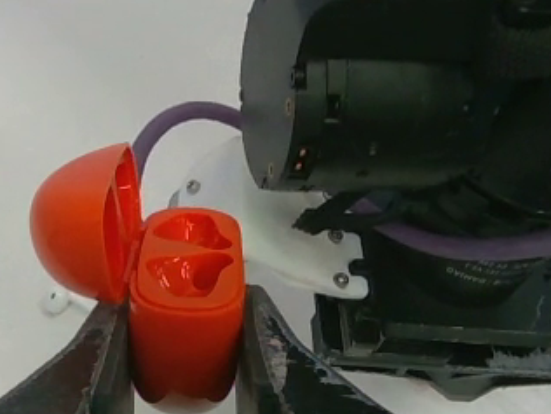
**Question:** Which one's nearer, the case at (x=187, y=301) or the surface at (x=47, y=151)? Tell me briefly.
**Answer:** Looks like the case at (x=187, y=301).

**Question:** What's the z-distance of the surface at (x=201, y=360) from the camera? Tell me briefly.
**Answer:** About 11.4 cm.

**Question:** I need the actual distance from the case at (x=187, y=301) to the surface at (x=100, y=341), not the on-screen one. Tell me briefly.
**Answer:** About 1.6 cm.

